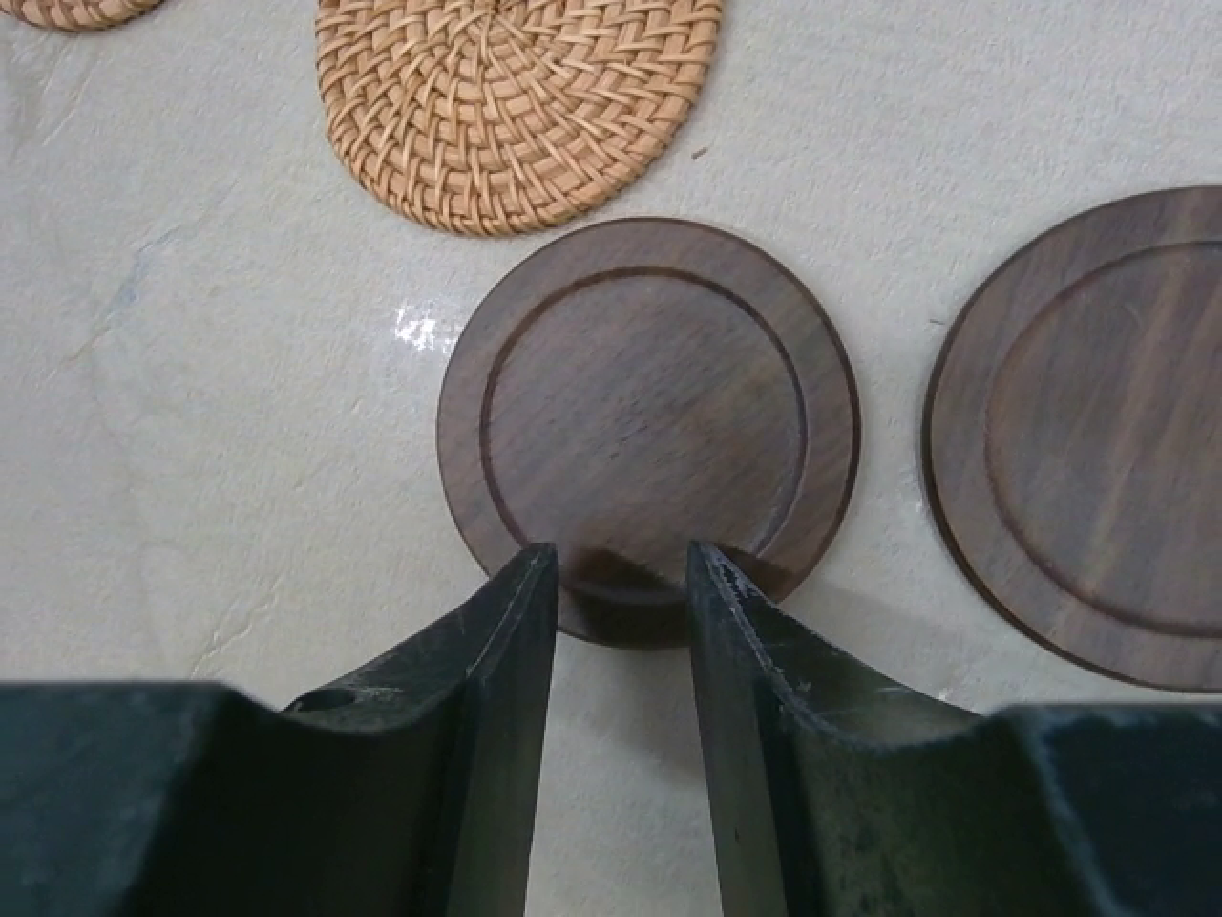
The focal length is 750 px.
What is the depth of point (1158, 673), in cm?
13.5
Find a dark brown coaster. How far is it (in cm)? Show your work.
Location: (652, 396)
Opposite edges: (453, 515), (838, 343)
Apparent span = sqrt((838 - 453)^2 + (515 - 343)^2) = 422 px
Real span: about 9.0 cm
Depth = focal length * real span / apparent span = 750 * 9.0 / 422 = 16.0 cm
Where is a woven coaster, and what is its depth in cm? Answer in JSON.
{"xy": [485, 115], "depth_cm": 16.8}
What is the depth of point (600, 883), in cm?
16.6
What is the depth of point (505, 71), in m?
0.166
